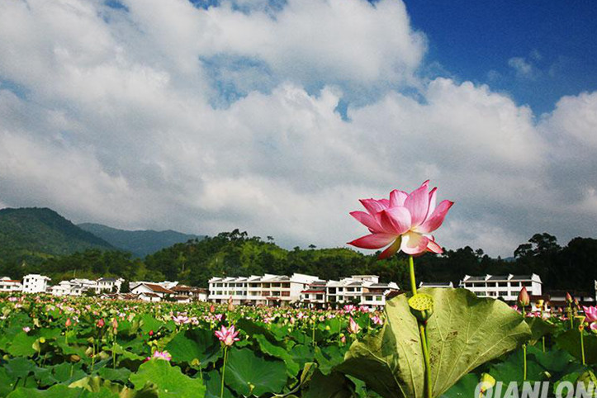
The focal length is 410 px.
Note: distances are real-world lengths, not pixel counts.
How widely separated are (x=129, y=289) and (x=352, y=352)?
75.1 m

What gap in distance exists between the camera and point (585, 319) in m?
2.86

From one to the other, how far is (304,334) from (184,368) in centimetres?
241

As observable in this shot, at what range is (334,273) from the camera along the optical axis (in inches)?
3083

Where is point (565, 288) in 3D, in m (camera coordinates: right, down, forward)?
(31.25, 10.54, 50.36)

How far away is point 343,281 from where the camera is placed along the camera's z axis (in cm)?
5879

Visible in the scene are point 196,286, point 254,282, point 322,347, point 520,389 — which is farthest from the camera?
point 196,286

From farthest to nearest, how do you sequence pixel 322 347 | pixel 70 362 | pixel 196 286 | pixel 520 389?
pixel 196 286 → pixel 322 347 → pixel 70 362 → pixel 520 389

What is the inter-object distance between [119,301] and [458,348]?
99.9ft

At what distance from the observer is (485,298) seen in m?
1.14

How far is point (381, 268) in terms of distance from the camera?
7490 centimetres

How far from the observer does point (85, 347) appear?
143 inches

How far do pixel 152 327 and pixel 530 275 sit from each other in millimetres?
55335

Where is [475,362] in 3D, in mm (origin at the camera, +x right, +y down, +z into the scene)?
(501, 465, 1213)

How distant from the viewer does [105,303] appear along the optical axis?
67.3 ft

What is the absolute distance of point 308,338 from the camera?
5184 millimetres

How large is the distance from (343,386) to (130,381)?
124 cm

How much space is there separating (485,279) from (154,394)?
173ft

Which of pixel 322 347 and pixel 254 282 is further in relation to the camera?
pixel 254 282

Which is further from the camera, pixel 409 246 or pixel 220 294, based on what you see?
pixel 220 294

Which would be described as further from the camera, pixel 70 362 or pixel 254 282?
pixel 254 282

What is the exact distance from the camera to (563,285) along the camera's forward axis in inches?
2084

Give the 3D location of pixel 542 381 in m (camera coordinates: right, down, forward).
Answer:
(1.02, 0.77, 1.80)
